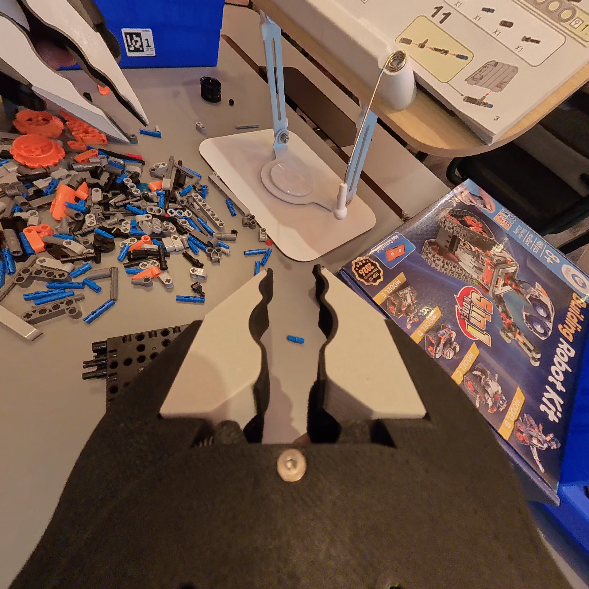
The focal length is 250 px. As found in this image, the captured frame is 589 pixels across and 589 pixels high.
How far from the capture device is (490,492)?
0.049 meters

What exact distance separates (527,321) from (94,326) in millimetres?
398

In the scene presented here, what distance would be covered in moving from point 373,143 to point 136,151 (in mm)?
395

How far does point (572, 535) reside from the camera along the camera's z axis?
0.193m

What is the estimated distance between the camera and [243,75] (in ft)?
1.490

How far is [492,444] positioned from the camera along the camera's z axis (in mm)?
57

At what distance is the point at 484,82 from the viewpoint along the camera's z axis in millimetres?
141

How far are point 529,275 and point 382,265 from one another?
20.3cm

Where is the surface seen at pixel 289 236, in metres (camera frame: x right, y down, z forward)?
(-0.006, -0.069, 0.294)

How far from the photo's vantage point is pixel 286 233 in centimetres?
29.4

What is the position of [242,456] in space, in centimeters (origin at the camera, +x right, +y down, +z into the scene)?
(-1.1, 3.3, 5.0)

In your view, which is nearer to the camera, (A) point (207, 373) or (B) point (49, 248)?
(A) point (207, 373)

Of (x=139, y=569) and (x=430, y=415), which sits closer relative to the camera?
(x=139, y=569)

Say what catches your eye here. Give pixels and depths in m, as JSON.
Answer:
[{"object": "black perforated block", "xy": [133, 353], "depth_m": 0.173}, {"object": "instruction booklet", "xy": [497, 51], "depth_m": 0.139}]

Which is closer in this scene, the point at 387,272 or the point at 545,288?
the point at 387,272

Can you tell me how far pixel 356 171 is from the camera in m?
0.270

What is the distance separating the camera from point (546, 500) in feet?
0.567

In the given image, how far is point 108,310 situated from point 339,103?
0.565m
